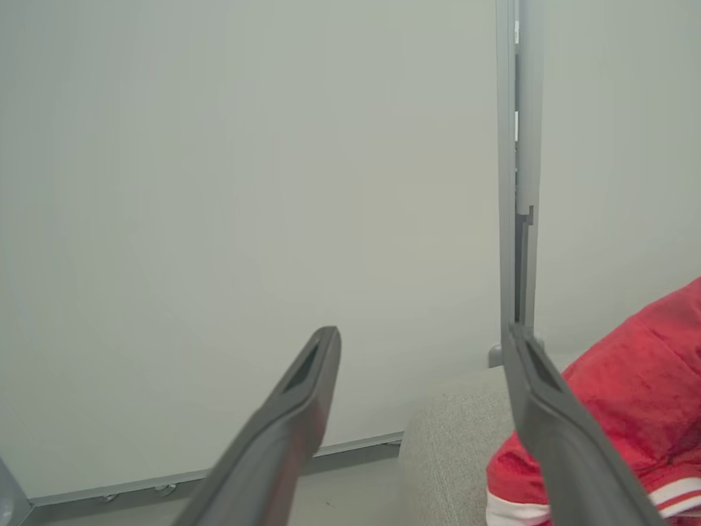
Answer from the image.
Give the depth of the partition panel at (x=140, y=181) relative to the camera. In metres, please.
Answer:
around 0.648 m
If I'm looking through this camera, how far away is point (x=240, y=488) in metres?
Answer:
around 0.063 m
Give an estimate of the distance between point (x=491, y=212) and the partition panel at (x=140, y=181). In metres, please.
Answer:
around 0.548 m
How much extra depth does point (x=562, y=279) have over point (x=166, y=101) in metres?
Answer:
around 0.093 m
